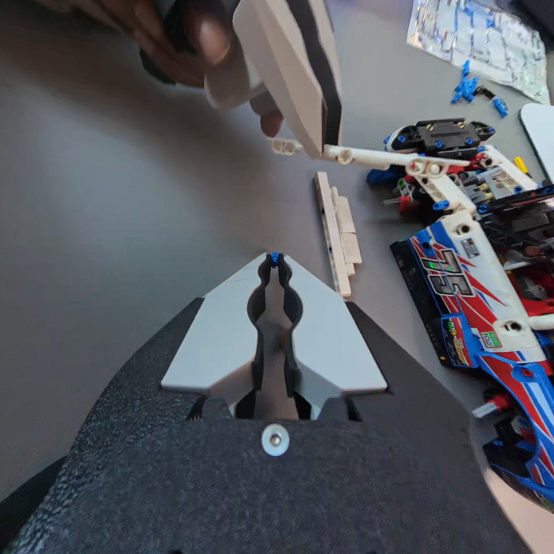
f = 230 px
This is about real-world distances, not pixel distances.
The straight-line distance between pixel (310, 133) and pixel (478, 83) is 32.3 centimetres.
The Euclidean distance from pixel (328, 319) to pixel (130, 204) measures 15.2 centimetres.
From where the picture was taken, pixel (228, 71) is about 11.9 centimetres away.
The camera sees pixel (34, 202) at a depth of 14.5 centimetres.
